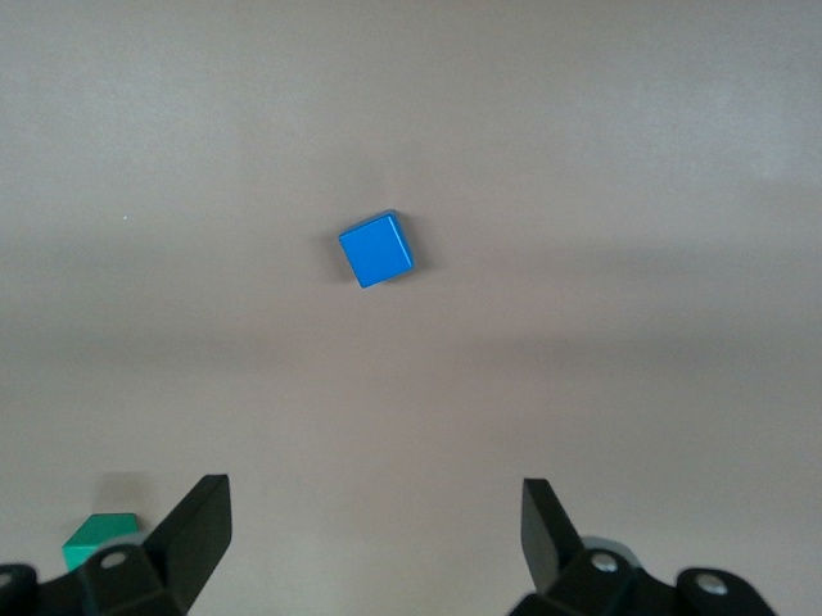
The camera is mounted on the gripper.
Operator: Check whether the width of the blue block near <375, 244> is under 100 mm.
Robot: Yes
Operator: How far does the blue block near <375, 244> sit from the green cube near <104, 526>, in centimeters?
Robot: About 43.2 cm, straight-line.
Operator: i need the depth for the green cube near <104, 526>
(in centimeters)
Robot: The depth is 53.0 cm.
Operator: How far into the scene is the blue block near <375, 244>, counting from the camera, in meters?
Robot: Somewhere near 0.418 m.
